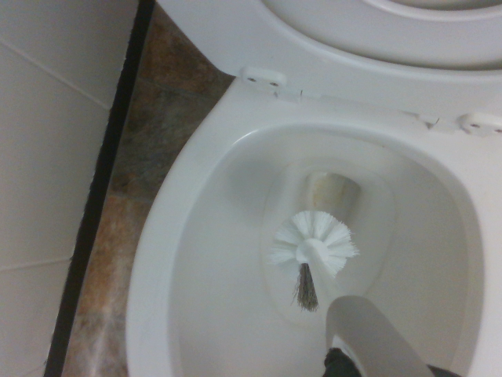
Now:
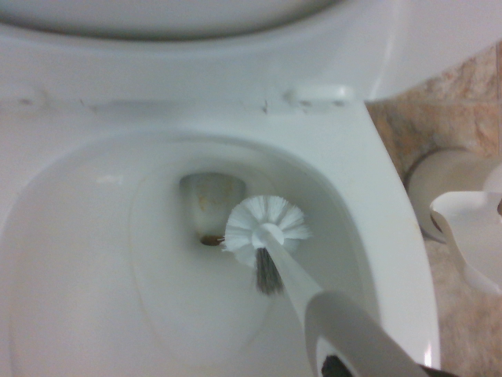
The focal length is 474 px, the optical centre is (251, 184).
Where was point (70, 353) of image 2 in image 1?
[216, 295]
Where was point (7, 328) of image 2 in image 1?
[190, 258]
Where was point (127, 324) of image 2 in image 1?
[253, 287]
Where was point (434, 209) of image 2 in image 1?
out of view
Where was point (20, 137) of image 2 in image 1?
[243, 118]
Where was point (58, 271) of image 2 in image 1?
[223, 227]
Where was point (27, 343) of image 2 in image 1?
[196, 275]
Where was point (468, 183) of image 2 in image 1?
out of view
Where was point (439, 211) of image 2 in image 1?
out of view
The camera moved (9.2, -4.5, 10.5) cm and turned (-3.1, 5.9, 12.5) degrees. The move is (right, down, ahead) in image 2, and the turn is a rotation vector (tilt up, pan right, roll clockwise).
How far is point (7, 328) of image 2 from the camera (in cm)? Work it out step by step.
Same point in image 1: (190, 258)
Lens distortion: small
Without the rotation = (190, 258) rotated by (3.1, -5.9, -12.5) degrees = (156, 250)
Shift in x = 156 - 7 = 149 px
Pixels from centre = 156 - 251 = -95 px
Depth = (focal length * move right - pixels from centre * move ahead) / shift = (474 * 9.2 - (-95) * 10.5) / 149 = (4360.8 - (-997.5)) / 149 = 5358.3 / 149 = 36.0 cm
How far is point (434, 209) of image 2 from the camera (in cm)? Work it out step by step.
Same point in image 1: out of view, so can't triangulate
Estimated depth: about 63.1 cm
